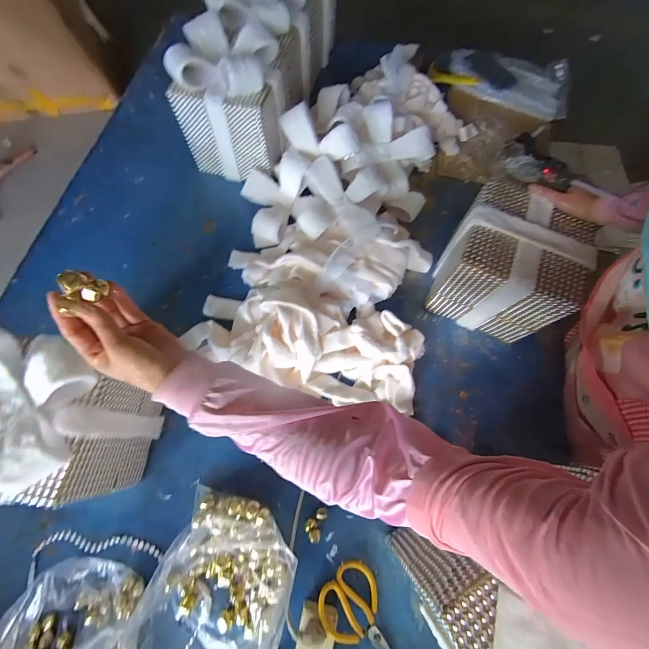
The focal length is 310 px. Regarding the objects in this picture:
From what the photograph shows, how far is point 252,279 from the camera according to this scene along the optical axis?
0.693m

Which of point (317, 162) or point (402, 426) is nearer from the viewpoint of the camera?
point (402, 426)

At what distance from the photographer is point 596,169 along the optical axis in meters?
1.102

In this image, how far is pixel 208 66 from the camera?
0.618 meters

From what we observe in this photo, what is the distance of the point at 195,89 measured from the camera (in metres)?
0.622

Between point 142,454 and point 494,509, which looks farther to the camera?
point 142,454

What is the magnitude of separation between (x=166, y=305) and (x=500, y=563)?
67.8cm

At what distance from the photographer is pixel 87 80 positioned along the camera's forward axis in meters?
1.679

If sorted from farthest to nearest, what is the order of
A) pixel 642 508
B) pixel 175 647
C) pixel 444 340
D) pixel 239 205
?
pixel 239 205
pixel 444 340
pixel 175 647
pixel 642 508

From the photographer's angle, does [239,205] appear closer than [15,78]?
Yes

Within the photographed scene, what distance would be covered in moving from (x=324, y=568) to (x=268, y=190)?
784mm

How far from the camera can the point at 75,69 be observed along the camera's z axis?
1.611 metres

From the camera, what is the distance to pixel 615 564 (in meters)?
0.164

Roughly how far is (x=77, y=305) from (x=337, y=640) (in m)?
0.589

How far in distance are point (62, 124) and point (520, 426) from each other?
2.563 metres

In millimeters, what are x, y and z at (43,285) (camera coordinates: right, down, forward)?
(-598, -82, 666)

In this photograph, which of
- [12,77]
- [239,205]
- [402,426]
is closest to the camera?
[402,426]

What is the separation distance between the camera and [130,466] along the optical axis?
1.716 ft

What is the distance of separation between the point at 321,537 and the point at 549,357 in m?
0.594

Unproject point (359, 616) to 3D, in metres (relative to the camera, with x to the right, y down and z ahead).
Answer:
(0.057, 0.472, 0.506)

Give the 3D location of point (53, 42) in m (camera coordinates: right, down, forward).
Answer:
(-1.274, -1.322, 1.471)

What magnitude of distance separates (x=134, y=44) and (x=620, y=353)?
2.589 meters

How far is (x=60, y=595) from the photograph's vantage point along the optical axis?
1.585 feet
